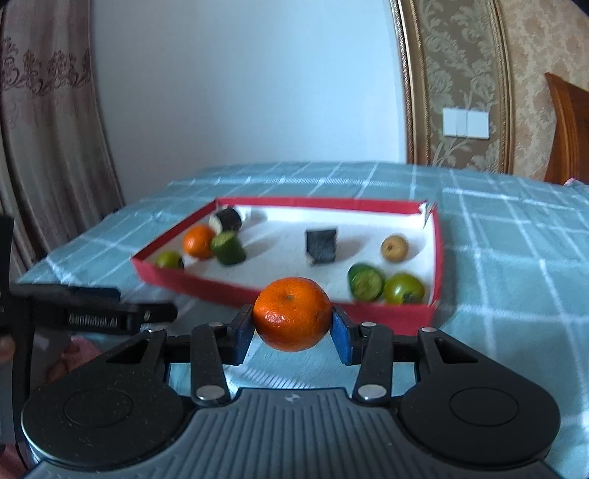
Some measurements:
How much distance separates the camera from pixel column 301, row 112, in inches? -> Its depth is about 33.9 in.
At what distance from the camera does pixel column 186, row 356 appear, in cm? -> 8.4 cm or so.
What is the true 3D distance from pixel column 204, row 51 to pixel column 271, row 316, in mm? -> Looks like 1047 mm.
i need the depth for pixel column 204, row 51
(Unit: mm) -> Somewhere near 787 mm.
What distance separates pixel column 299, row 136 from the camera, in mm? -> Pixel column 299, row 136 sits about 905 mm away.
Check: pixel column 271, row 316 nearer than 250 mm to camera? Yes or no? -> yes
